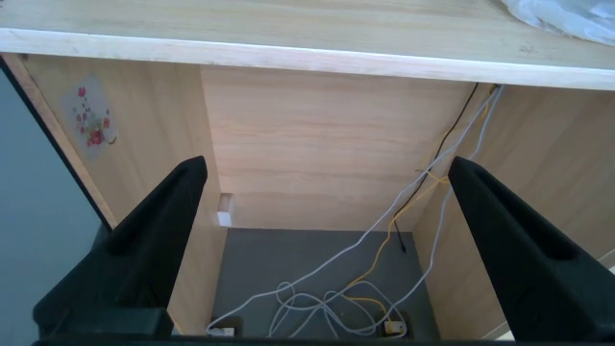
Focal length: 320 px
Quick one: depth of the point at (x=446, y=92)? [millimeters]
~796 mm

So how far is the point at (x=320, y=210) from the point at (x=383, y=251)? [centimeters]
~28.7 cm

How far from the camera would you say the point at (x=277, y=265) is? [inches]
~43.5 in

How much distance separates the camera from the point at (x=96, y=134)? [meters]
~0.368 m

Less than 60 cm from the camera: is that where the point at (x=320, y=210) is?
no

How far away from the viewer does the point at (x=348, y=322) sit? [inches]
~40.1 in

